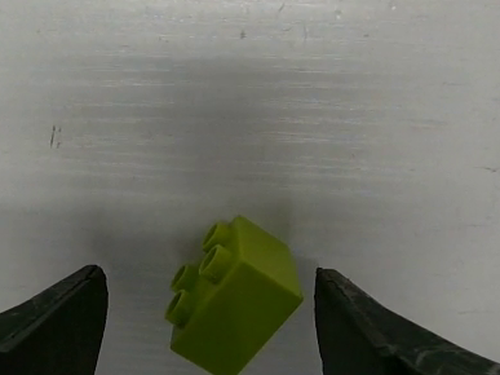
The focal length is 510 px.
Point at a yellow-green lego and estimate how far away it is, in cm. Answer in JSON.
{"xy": [237, 296], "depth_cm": 12.4}
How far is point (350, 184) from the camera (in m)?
0.15
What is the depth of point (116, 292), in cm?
15.8
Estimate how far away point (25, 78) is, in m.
0.13
